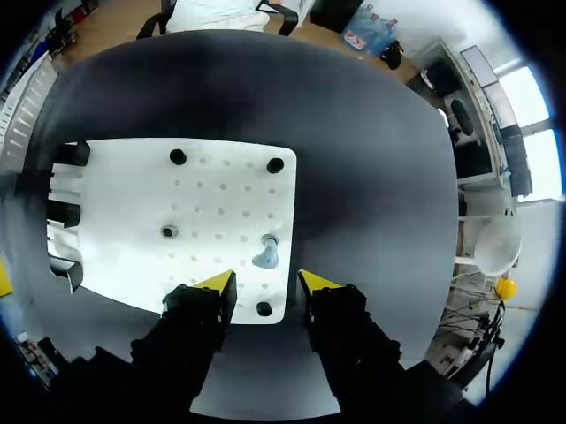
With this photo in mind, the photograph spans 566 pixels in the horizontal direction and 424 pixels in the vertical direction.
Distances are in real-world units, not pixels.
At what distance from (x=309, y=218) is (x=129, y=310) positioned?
0.671 ft

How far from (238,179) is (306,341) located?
0.18 meters

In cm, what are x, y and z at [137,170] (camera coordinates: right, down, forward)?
(-11.9, -3.1, 13.2)

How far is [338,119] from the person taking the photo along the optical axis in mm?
182

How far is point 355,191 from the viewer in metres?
0.18

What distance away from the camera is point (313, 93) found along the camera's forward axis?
0.585ft

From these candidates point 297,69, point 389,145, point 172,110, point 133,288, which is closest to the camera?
point 133,288

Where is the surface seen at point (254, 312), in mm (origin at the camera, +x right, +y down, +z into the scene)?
(-16, 94, 146)

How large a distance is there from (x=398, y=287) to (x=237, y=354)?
21.1cm

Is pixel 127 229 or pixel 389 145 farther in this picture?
pixel 389 145

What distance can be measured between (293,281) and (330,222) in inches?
2.56

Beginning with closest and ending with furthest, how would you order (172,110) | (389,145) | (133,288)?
(133,288)
(172,110)
(389,145)

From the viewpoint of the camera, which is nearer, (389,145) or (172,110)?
(172,110)

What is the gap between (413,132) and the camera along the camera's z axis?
215 mm

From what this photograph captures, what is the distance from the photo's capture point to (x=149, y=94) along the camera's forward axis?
0.464ft

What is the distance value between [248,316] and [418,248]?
0.780 feet

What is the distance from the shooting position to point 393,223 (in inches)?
7.50

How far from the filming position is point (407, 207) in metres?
0.20

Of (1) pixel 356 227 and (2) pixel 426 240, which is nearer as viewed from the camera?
(1) pixel 356 227

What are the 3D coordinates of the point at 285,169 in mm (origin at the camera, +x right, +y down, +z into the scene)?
(11, -32, 159)

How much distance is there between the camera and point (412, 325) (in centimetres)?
19.8

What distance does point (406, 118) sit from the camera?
8.44 inches

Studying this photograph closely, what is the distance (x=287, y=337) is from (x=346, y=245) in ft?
0.37
